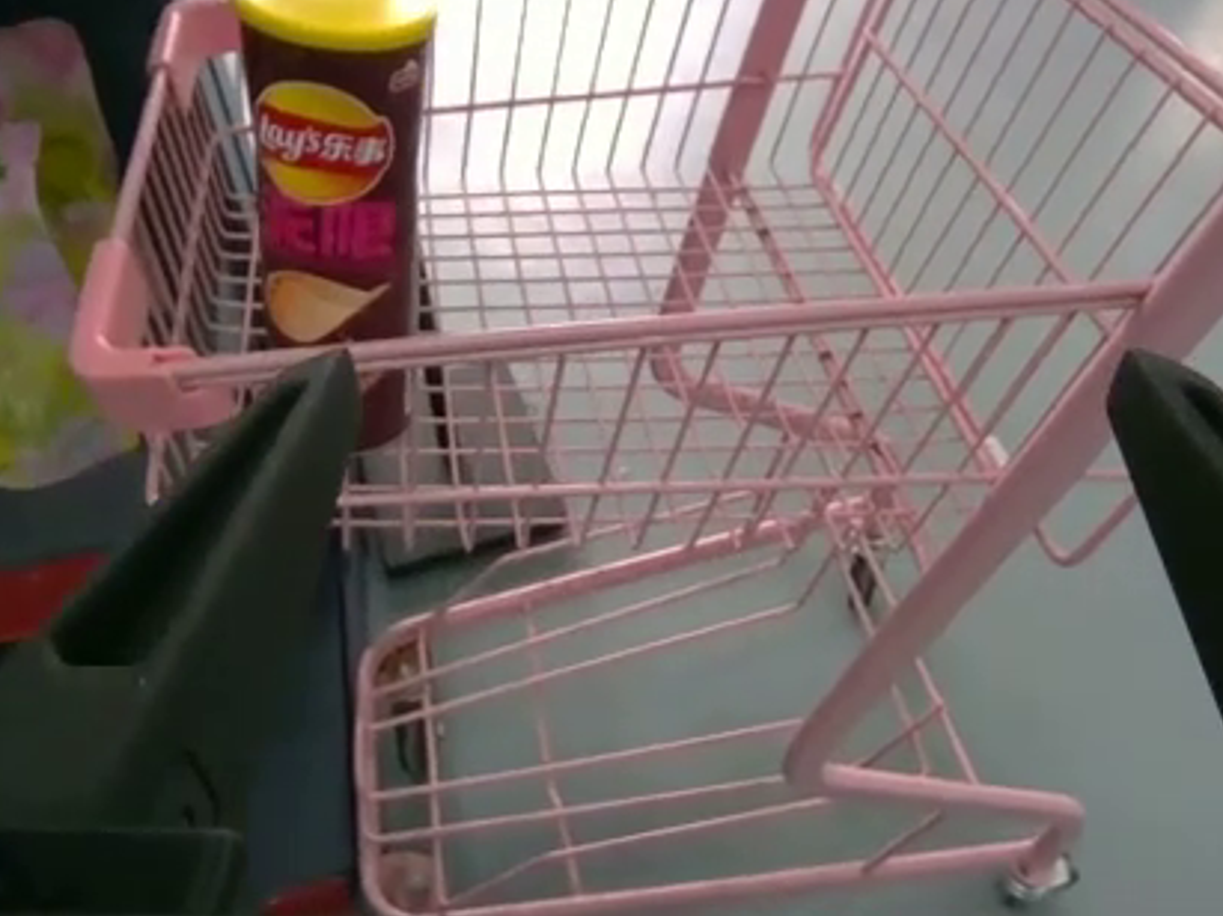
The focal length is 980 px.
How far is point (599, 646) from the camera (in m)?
1.041
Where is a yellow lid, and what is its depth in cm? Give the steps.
Location: (337, 1)
Opposite edges: (233, 0), (435, 0)
Size in pixels = 435 - 233 = 202 px
Actual size ≈ 6.5 cm
Depth = focal length * actual size / size in pixels = 980 * 6.5 / 202 = 31.5 cm
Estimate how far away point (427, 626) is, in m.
0.944
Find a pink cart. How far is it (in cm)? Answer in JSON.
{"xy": [1045, 188], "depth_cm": 184.4}
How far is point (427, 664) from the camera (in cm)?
95.7
